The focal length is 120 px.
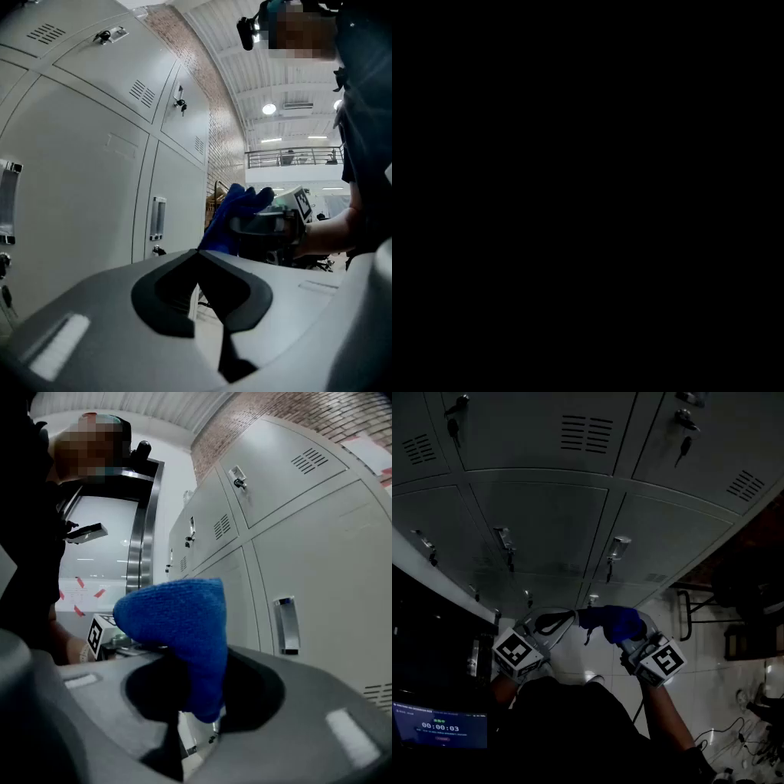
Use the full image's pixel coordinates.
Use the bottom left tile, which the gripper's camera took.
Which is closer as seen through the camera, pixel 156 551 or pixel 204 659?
pixel 204 659

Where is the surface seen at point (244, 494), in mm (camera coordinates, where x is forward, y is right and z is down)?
(254, 131, -266)

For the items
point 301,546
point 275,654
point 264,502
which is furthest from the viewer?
point 264,502

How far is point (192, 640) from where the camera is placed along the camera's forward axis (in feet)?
0.200

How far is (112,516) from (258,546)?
138.2cm

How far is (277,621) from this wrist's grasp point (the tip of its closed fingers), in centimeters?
17.2

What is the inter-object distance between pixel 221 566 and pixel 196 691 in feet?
1.009

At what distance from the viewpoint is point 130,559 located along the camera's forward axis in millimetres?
893

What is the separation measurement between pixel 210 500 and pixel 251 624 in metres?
0.473

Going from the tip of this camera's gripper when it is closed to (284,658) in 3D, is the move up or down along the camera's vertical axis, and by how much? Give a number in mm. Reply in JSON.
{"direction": "down", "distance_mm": 84}

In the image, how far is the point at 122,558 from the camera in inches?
34.62

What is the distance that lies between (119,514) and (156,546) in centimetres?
67.5

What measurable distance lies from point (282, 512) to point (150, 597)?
277 mm

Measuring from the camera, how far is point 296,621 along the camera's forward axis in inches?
6.13

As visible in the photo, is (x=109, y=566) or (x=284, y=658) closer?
(x=284, y=658)

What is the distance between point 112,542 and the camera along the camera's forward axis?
2.908 feet

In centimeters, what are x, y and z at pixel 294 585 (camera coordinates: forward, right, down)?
(16.2, 17.2, -0.4)

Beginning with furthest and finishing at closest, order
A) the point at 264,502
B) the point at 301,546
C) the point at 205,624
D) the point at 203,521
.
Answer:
the point at 203,521 > the point at 264,502 > the point at 301,546 > the point at 205,624

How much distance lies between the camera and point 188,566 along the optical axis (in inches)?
20.65

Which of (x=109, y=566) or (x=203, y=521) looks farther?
(x=109, y=566)

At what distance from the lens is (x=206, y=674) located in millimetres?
67

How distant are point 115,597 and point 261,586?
0.944 m

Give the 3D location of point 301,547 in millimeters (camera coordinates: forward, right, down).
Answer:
(149, 183, -71)

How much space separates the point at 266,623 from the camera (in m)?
0.207

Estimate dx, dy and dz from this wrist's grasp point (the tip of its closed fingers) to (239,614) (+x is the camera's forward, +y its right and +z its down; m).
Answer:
(0.161, 0.105, 0.014)

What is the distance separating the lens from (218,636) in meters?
0.065

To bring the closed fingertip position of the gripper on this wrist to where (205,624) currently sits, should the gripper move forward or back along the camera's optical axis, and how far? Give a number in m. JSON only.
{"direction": "back", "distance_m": 0.046}
